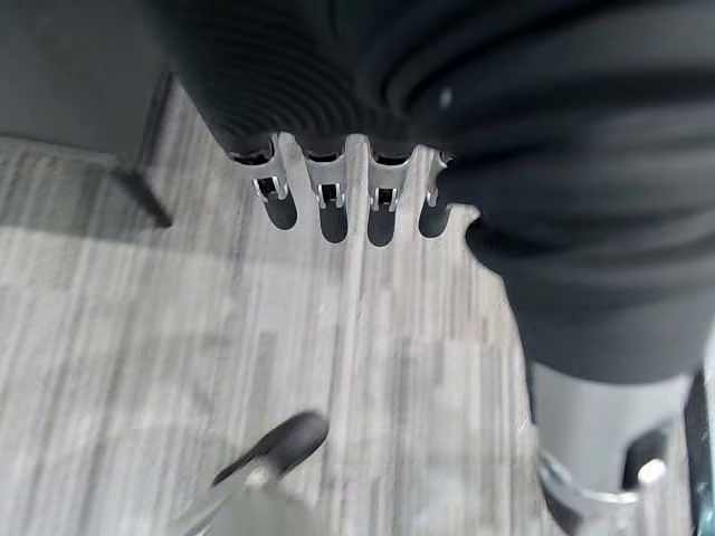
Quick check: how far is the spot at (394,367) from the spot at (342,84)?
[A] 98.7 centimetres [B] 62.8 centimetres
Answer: B
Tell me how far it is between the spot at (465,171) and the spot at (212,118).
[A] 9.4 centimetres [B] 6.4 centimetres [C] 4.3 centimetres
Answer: B
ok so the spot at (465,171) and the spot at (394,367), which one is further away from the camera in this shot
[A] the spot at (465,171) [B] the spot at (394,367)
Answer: B
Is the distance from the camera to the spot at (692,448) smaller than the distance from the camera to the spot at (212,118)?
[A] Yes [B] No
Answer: B
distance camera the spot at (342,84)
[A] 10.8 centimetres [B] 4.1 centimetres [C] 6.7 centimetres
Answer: C
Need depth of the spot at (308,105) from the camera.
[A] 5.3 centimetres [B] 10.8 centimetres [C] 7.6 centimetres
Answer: C
